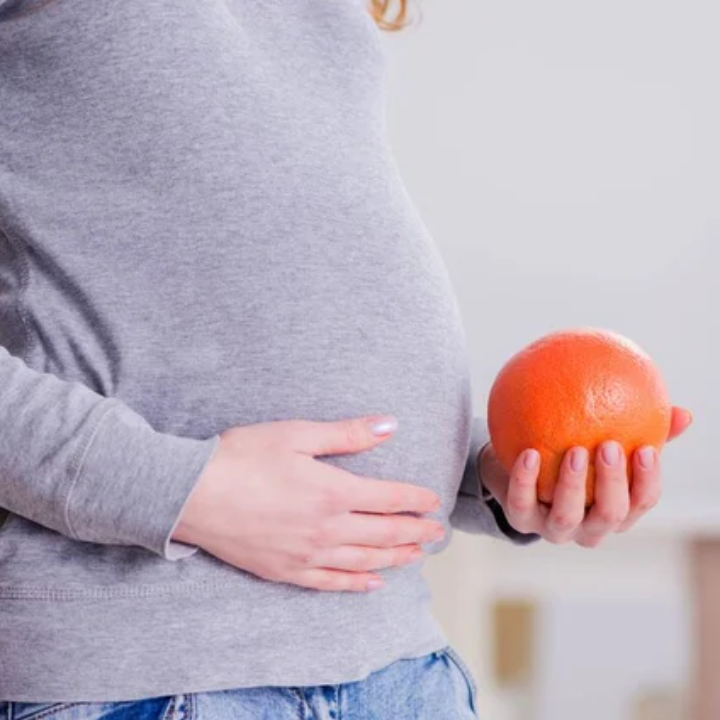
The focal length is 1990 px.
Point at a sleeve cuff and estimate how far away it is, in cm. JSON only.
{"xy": [135, 484], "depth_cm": 125.5}
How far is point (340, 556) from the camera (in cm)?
132.7
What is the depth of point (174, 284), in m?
1.343
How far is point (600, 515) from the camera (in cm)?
141.0
